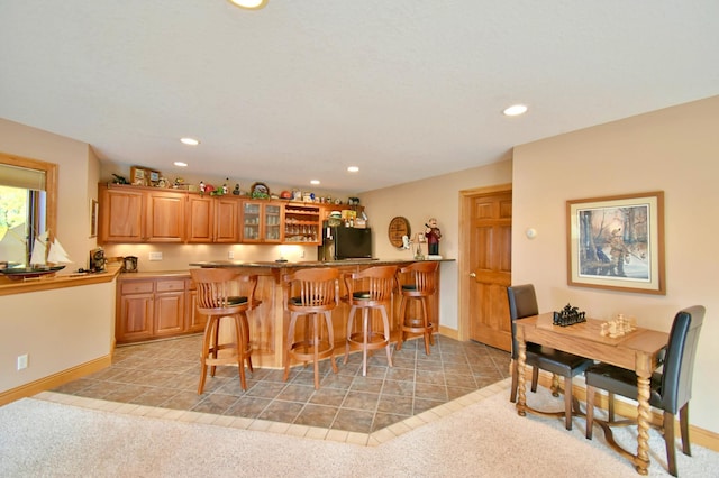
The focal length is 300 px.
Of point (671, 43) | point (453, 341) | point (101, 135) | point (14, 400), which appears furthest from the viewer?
point (453, 341)

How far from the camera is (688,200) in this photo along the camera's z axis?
2236 mm

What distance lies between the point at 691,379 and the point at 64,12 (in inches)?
168

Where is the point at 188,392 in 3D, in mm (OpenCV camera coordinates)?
(-1600, 1432, 2822)

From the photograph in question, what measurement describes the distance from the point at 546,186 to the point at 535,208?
0.76ft

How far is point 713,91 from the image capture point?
2082 mm

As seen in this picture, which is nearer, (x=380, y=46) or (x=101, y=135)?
(x=380, y=46)

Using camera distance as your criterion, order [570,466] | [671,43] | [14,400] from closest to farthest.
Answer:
[671,43] → [570,466] → [14,400]

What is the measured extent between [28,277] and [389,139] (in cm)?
359

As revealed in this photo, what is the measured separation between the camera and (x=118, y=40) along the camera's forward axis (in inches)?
64.2

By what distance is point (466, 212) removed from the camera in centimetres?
441

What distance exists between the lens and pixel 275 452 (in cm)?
202

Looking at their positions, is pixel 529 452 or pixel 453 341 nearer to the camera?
pixel 529 452

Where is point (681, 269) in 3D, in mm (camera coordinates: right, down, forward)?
(2405, 231, 2258)

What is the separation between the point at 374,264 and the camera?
3898mm

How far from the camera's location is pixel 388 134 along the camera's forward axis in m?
2.98

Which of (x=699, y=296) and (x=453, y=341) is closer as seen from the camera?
(x=699, y=296)

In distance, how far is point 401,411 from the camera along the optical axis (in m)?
2.51

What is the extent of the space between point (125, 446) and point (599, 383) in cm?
331

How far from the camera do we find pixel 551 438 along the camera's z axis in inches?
87.0

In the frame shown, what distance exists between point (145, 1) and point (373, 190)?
4860mm

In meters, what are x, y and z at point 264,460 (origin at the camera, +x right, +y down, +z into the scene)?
(-0.61, 1.43, 1.95)

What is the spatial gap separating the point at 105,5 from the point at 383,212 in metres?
4.76
